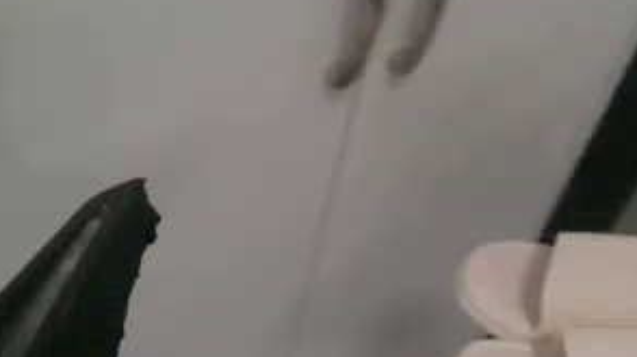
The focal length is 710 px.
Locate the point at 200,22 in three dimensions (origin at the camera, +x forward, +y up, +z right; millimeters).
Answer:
(251, 54, -41)

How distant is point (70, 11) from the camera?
8.54 inches

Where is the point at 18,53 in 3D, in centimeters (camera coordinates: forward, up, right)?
(21.1, 3.6, -8.7)

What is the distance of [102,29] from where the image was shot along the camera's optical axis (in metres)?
0.227

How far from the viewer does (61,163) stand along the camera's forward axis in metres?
0.236

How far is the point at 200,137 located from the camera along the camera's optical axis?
0.907 feet

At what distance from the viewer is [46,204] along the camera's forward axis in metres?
0.238

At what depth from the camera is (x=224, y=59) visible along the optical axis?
26.6 centimetres

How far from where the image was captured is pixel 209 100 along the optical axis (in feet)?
0.887

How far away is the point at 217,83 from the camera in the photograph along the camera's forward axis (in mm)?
268

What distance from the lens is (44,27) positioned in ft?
0.701
